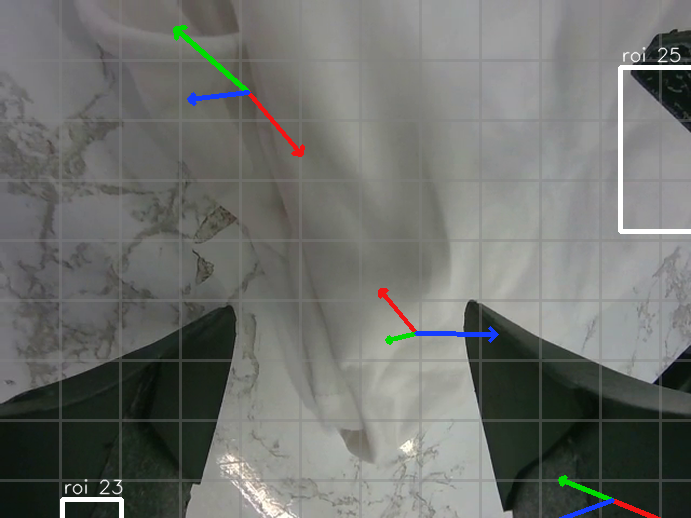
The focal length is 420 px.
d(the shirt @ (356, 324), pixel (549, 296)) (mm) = 94
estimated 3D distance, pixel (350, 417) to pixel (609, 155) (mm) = 171
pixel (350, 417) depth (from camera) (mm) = 170
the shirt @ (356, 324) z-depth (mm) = 153
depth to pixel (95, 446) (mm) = 69
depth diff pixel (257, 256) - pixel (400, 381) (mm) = -25
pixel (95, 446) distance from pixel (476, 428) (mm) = 223
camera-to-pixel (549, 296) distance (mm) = 188
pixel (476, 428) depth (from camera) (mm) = 247
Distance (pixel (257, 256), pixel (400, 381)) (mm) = 79
